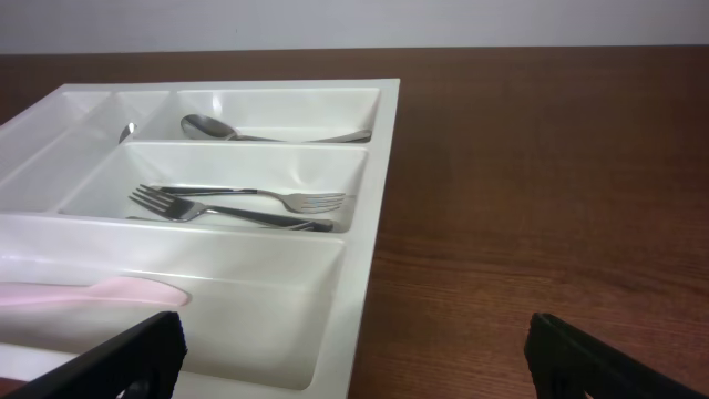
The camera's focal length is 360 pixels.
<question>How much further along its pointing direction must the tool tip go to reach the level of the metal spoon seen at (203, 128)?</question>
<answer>Roughly 32.6 cm.</answer>
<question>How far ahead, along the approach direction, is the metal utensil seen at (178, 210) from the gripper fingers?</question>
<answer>Roughly 22.7 cm.</answer>
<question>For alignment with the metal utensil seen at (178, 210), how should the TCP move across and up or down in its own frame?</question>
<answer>Left by 16.3 cm, down by 7.8 cm.</answer>
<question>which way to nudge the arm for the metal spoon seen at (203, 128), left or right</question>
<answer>Left.</answer>
